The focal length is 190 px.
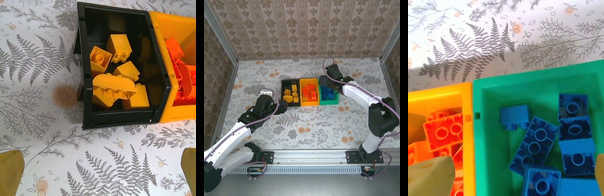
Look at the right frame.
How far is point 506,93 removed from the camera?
0.186 m

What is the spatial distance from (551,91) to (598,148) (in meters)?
0.072

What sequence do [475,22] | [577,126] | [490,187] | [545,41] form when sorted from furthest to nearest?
1. [475,22]
2. [545,41]
3. [577,126]
4. [490,187]

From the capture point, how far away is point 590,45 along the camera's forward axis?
229 mm

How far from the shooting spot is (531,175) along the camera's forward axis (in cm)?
17.2

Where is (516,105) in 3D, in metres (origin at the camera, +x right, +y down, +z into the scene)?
(0.013, 0.008, 0.220)

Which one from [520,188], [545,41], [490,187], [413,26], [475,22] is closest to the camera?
[490,187]

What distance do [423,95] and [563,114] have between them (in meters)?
0.146

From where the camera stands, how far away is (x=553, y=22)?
252 millimetres

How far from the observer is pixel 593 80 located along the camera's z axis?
0.156 m

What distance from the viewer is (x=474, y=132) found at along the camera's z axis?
164mm

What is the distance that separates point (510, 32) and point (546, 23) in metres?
0.053

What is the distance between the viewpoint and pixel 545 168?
0.173 metres

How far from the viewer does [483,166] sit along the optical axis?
0.154m

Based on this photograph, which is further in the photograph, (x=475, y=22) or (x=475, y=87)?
(x=475, y=22)

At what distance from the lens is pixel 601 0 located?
0.238 meters

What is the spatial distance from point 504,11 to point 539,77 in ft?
0.563

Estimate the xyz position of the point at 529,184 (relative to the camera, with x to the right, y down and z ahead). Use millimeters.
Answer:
(22, 80, 170)

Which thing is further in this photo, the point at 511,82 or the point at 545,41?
the point at 545,41

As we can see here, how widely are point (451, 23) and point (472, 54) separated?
0.073 metres

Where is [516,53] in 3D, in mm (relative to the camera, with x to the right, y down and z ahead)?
(15, -62, 258)

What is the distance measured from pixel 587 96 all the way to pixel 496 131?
10.2cm
